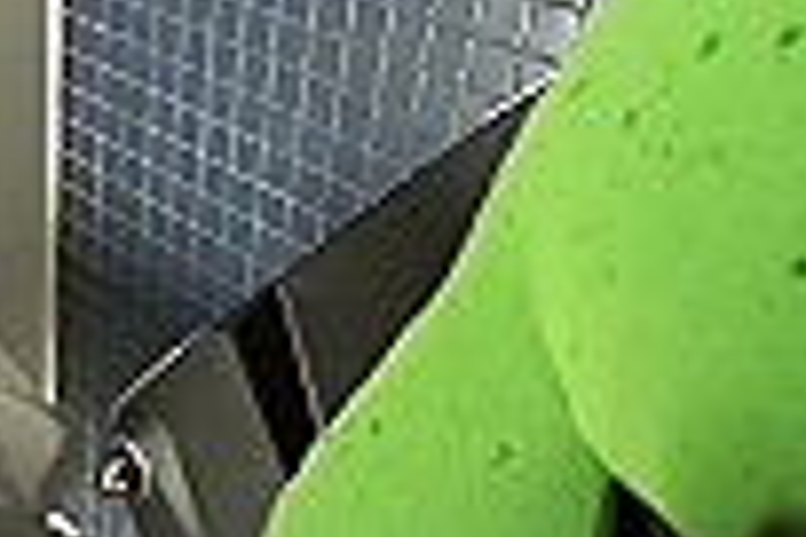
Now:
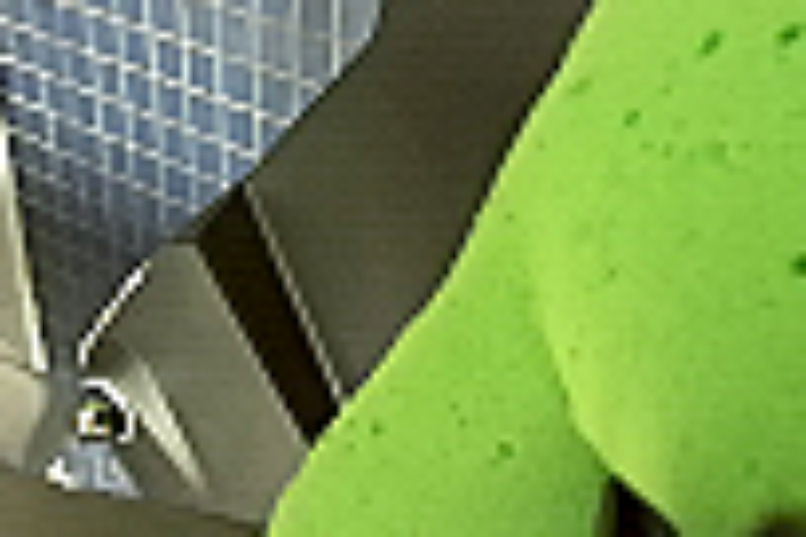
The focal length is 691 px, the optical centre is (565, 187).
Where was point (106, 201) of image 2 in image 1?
[139, 257]
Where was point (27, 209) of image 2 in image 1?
[65, 256]
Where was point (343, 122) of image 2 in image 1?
[368, 247]
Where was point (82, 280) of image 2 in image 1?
[102, 325]
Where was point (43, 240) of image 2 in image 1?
[75, 286]
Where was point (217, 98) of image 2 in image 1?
[256, 182]
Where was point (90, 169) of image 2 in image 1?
[128, 226]
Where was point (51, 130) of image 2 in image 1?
[98, 187]
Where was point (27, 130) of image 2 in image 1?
[78, 185]
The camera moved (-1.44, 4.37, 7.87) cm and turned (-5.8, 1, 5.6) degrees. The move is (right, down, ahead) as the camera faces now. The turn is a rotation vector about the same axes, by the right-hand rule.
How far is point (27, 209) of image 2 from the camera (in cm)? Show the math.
In image 1: (65, 256)
Lens distortion: small
Without the rotation = (65, 256) rotated by (5.8, -1, -5.6) degrees = (57, 236)
Disparity in x = 57 − 27 = 30 px
Pixels from centre = 57 − 565 = -508 px
Depth = (focal length × move right − pixels from centre × move ahead) ÷ disparity = (691 × (-1.44) − (-508) × 7.87) ÷ 30 = (-995.04 − (-3997.96)) ÷ 30 = 3002.92 ÷ 30 = 100.1 cm
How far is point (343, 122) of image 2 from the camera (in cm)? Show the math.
In image 1: (368, 247)
Lens distortion: small
Without the rotation = (368, 247) rotated by (5.8, -1, -5.6) degrees = (359, 197)
Disparity in y = 197 − 122 = 75 px
Pixels from centre = 197 − 187 = 10 px
Depth = (focal length × move down − pixels from centre × move ahead) ÷ disparity = (691 × 4.37 − 10 × 7.87) ÷ 75 = (3019.67 − 78.7) ÷ 75 = 2940.97 ÷ 75 = 39.2 cm
